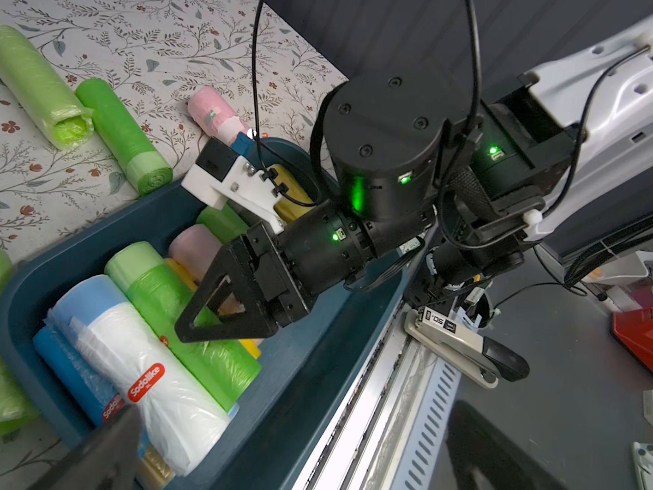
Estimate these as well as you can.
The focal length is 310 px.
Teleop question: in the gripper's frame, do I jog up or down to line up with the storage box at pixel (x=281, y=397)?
Down.
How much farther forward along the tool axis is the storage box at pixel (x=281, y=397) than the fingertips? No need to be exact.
About 0.16 meters.
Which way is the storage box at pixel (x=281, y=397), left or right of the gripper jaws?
Left.
